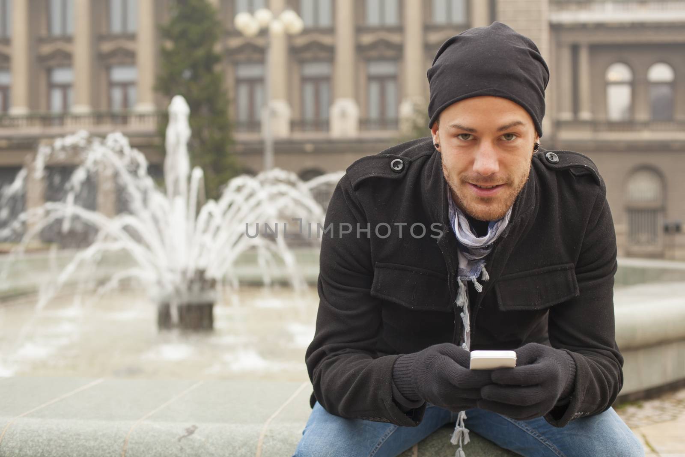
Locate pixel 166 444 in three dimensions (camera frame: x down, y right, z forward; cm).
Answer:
(78, -64, 232)

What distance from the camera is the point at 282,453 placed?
2.29m

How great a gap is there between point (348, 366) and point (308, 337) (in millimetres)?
5149

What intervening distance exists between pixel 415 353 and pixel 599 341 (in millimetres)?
608

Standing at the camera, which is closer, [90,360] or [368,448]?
[368,448]

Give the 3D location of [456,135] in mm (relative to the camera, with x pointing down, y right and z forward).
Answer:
(-264, 322, 1812)

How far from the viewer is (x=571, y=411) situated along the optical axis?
1.78 metres

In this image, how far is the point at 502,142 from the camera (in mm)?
1794

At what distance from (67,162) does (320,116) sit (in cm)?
1066

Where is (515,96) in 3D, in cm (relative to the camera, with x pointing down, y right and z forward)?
(-36, 47, 174)

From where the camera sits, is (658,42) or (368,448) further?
(658,42)

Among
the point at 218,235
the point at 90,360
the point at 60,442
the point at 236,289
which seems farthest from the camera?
the point at 236,289

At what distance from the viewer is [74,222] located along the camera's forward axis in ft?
83.0

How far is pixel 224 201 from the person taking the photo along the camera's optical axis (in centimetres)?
1750

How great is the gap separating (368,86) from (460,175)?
25.7m

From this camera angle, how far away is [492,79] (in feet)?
5.68

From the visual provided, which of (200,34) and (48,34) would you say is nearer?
(200,34)

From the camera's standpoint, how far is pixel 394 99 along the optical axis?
26.8 m

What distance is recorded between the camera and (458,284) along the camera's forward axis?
197cm

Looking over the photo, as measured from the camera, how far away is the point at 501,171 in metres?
1.80

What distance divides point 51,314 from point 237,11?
2091 cm

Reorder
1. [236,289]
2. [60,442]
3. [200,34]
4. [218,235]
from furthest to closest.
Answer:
[200,34] → [236,289] → [218,235] → [60,442]

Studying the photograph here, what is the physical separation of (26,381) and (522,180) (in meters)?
2.68
